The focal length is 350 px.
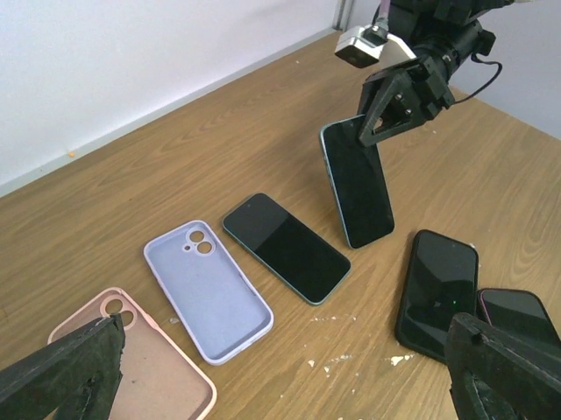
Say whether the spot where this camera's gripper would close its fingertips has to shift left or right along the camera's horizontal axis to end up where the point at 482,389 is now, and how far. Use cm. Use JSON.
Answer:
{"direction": "right", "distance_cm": 4.7}

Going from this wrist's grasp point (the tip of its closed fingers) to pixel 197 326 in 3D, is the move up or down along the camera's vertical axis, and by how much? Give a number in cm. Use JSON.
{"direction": "down", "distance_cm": 7.4}

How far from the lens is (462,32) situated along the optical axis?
39.5cm

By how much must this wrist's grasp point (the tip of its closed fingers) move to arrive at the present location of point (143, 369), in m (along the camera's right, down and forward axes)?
(-0.120, 0.104, 0.205)

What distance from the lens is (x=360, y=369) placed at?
12.75 inches

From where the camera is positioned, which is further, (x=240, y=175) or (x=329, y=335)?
(x=240, y=175)

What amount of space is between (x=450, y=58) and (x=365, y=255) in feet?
0.811

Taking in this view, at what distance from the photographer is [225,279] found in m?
0.361

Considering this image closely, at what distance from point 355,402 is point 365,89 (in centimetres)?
33.4

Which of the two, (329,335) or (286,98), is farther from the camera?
(286,98)

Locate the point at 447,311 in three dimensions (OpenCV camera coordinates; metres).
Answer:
(0.177, 0.103, 0.359)

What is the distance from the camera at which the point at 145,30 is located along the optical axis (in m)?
0.447

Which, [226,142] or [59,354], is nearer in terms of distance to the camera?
[59,354]

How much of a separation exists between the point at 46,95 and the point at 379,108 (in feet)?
1.265

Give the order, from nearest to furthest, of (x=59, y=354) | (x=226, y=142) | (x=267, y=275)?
(x=59, y=354)
(x=267, y=275)
(x=226, y=142)

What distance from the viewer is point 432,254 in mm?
400

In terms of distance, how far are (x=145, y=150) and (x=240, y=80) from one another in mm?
220

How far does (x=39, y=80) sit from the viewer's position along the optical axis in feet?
1.263

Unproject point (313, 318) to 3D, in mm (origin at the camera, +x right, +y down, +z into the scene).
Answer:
(35, 107, 349)

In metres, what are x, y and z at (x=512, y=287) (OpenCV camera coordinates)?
(0.272, 0.086, 0.397)

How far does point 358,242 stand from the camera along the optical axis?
39.7cm

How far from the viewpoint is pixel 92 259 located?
36.2cm

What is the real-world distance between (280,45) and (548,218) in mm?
546

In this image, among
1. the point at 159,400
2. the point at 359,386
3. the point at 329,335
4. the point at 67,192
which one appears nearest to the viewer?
the point at 159,400

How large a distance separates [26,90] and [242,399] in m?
0.401

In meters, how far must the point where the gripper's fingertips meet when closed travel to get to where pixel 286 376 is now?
0.247

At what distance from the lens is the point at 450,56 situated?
0.390 m
